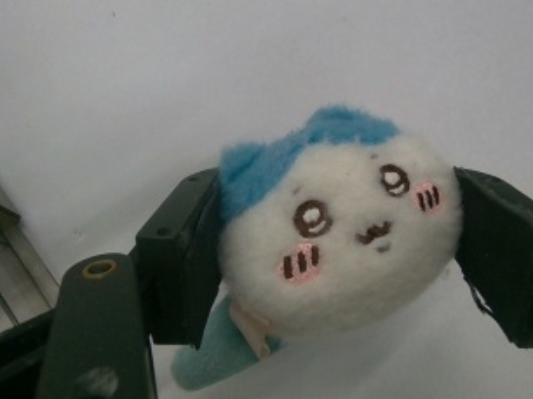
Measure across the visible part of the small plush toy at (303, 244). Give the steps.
True size ≈ 4.4 cm
Edges: (265, 145), (335, 329)
Size in the image = √((335 − 265)² + (329 − 145)²) = 197 px
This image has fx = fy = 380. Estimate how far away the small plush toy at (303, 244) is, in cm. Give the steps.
Distance = focal length × true size ÷ size in the image = 380 × 4.4 ÷ 197 = 8.5 cm
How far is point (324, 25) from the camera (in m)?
0.195
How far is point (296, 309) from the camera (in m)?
0.080
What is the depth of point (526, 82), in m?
0.190
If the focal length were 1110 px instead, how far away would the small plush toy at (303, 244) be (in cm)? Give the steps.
Distance = focal length × true size ÷ size in the image = 1110 × 4.4 ÷ 197 = 24.8 cm
